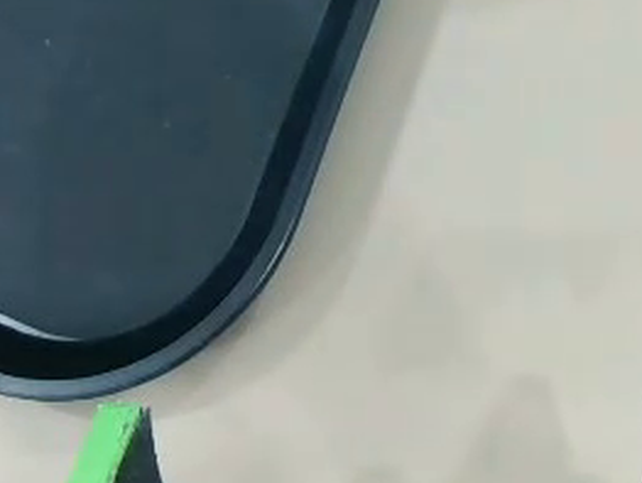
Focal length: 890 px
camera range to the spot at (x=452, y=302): 195 mm
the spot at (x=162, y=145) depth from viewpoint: 210 mm
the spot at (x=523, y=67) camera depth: 205 mm
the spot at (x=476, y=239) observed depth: 197 mm
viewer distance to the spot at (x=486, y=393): 189 mm
